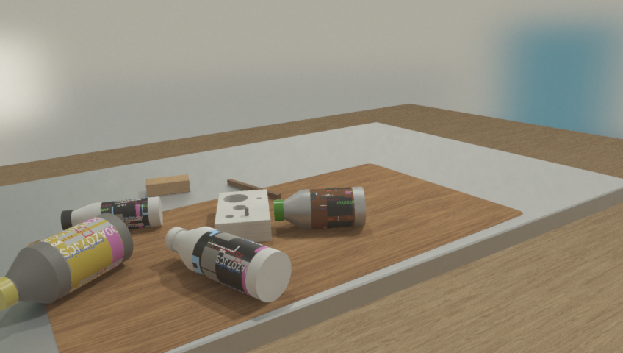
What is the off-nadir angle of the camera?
about 73°
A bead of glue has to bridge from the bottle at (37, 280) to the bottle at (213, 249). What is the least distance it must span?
about 3.7 cm
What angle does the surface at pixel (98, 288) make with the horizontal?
about 0°
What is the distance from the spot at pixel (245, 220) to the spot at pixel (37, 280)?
about 24.9 cm
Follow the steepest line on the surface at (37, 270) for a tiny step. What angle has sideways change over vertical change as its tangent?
about 32°
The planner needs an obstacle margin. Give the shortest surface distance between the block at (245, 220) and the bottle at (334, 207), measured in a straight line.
about 0.6 cm
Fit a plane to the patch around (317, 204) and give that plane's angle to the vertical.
about 34°
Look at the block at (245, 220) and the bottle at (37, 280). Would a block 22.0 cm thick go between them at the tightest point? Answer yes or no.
no
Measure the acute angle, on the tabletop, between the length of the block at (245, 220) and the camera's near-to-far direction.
about 7°
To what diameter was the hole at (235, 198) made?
about 3.6 cm
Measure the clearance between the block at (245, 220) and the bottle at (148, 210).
about 8.1 cm
